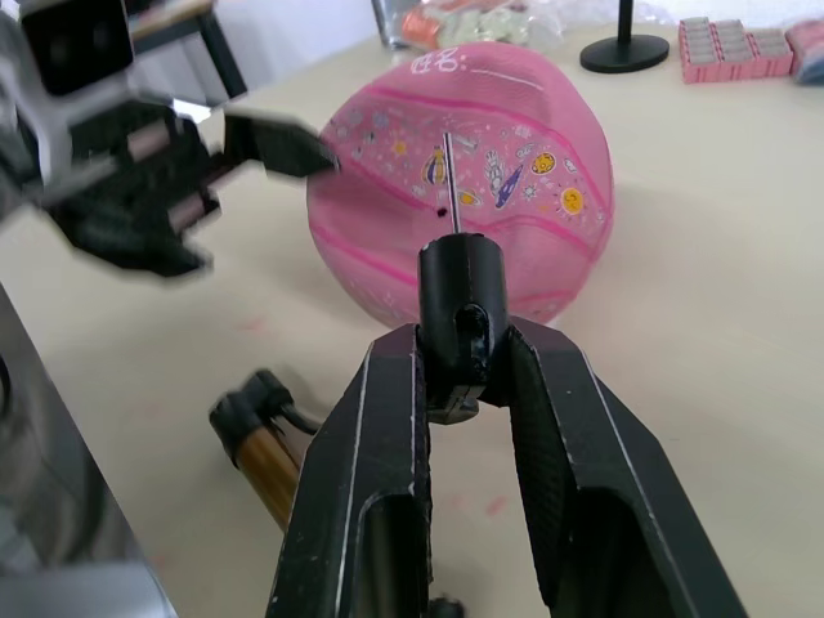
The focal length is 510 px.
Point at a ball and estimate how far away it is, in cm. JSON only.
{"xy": [531, 153], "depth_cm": 24.1}
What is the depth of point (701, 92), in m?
0.490
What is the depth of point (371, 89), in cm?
29.3
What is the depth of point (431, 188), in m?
0.282
